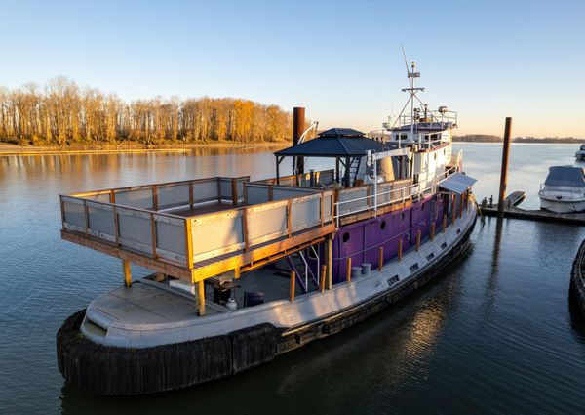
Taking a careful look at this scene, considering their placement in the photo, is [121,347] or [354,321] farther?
[354,321]

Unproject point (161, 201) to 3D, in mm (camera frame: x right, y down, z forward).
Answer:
(-4675, -209, 14492)

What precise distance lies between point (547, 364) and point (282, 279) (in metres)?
8.87

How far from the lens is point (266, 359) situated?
11586 mm

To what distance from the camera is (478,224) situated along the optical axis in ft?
109

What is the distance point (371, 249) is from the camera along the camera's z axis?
1614 centimetres

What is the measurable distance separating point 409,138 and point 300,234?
12776 mm

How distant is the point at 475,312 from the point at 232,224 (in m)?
11.4

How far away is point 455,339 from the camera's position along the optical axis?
14.2m

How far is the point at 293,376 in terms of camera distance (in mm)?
11914

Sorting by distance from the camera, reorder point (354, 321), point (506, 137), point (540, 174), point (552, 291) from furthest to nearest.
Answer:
1. point (540, 174)
2. point (506, 137)
3. point (552, 291)
4. point (354, 321)

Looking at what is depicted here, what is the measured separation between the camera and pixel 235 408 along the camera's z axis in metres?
10.5

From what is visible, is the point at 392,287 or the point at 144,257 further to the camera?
the point at 392,287

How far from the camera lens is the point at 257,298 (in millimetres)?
12117

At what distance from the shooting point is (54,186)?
4462 centimetres

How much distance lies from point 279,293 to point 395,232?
6611 mm

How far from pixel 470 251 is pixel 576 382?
14.3 meters

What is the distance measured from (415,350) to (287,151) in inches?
335

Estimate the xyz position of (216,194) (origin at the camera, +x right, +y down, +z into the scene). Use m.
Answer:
(-3.05, -0.51, 16.42)

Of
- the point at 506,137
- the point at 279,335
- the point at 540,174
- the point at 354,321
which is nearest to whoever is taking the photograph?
the point at 279,335

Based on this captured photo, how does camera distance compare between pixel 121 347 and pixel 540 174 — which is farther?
pixel 540 174

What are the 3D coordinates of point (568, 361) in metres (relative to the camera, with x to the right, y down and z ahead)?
(8.74, 4.87, 12.85)

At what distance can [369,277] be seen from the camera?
599 inches
